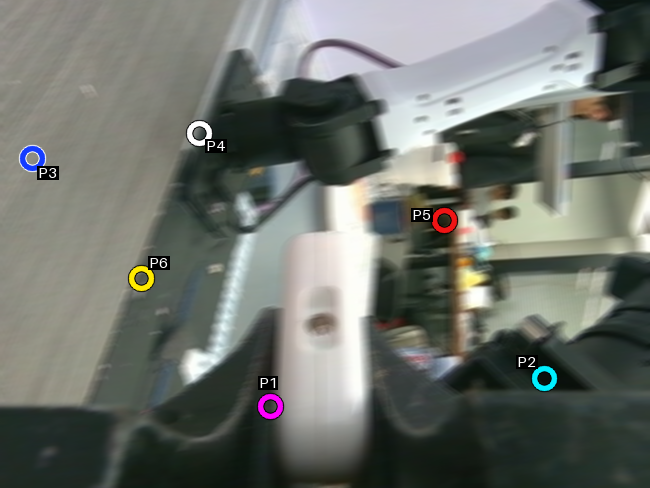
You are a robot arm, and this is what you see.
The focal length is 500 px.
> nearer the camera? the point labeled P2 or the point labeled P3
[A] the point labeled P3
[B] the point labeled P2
[B]
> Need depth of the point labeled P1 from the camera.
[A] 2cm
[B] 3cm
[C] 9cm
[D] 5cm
[C]
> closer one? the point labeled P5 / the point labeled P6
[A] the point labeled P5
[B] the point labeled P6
[B]
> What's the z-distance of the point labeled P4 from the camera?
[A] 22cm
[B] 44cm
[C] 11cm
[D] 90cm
[B]
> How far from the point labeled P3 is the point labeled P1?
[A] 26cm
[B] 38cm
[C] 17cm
[A]
